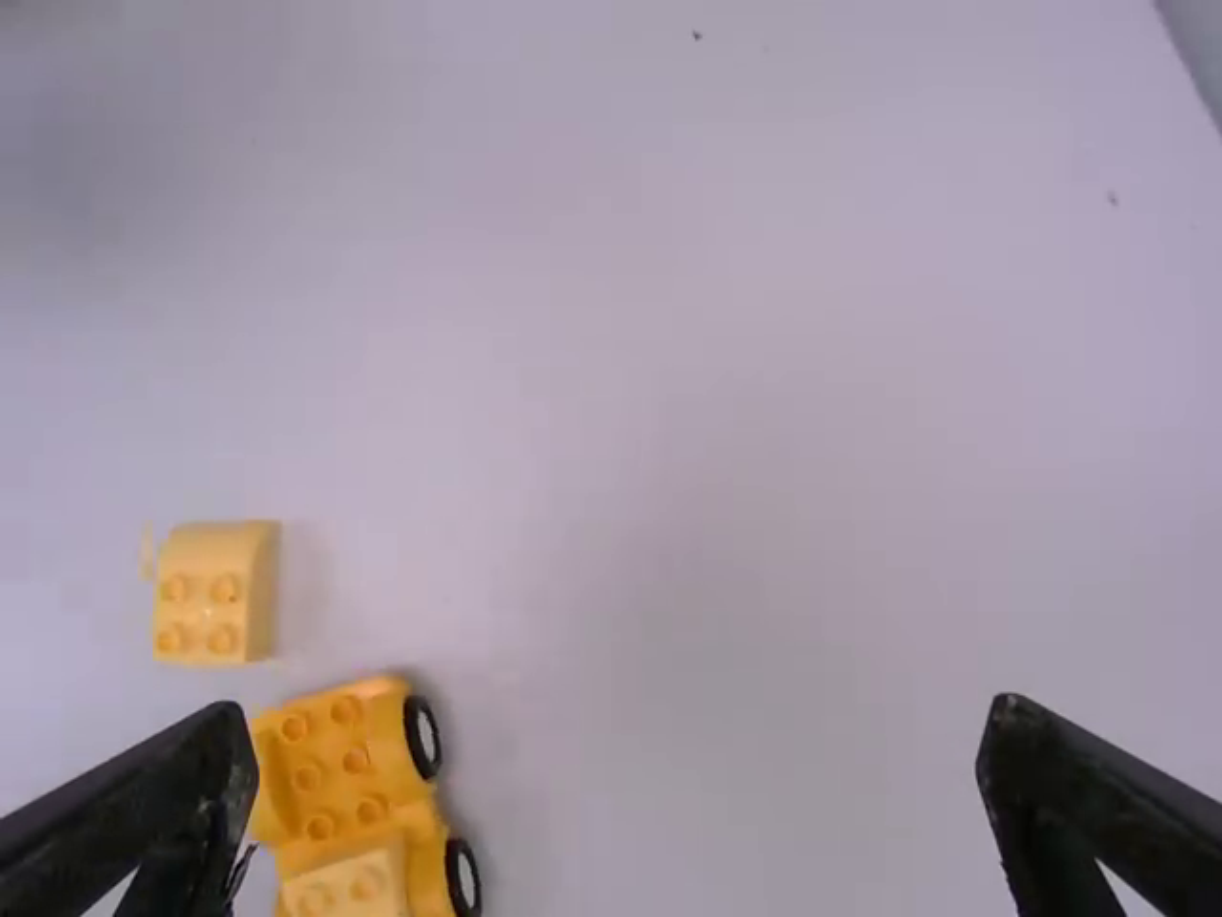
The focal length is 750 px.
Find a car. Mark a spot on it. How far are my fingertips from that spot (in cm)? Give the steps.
Where the fingertips would meet: pixel (618, 742), depth ≈ 9.5 cm
Car: pixel (346, 774), depth ≈ 23.7 cm
Ahead = object depth − fingertip depth = 23.7 − 9.5 = 14.2 cm
Right of the fingertips ≈ -8.6 cm
Down from the fingertips ≈ 6.3 cm
Straight-line distance = √(ahead² + right² + down²) = √(14.2² + (-8.6)² + 6.3²) = 17.8 cm
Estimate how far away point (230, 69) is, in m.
0.290
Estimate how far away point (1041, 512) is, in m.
0.271
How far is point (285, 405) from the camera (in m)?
0.274
